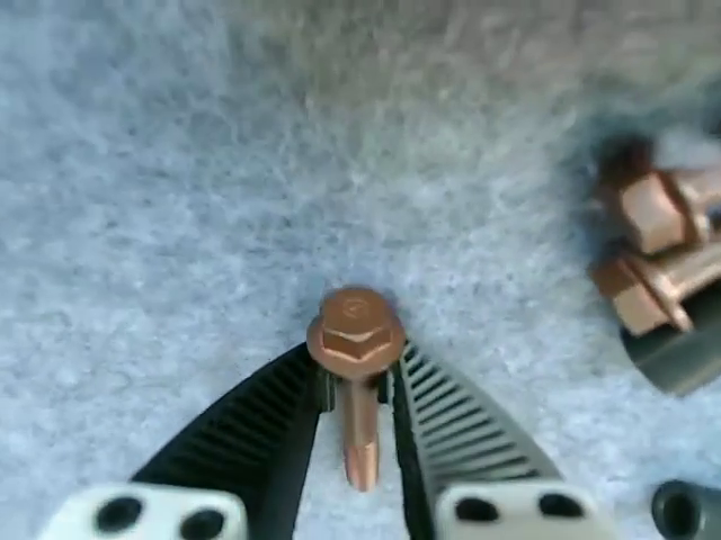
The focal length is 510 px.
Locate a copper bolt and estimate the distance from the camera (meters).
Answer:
(358, 333), 0.104 meters

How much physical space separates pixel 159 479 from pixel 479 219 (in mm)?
71

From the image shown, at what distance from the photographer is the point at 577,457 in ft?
0.48

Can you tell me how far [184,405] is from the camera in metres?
0.14

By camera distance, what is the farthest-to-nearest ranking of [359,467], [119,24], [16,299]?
[359,467], [16,299], [119,24]

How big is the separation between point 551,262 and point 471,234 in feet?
0.06

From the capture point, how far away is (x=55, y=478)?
16.2 centimetres

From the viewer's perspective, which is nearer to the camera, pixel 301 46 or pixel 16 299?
pixel 301 46

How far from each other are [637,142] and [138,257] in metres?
0.09

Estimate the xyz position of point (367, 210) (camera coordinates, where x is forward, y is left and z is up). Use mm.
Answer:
(95, -1, 11)

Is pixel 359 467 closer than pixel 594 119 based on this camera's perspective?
No

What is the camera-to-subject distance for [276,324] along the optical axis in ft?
0.38

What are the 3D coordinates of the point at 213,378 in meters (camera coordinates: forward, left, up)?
(0.128, 0.037, -0.028)

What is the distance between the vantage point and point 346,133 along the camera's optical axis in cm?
8.5

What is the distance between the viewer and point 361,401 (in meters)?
0.12

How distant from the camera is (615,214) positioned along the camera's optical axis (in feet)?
0.29

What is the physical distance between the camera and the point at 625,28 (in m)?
0.07
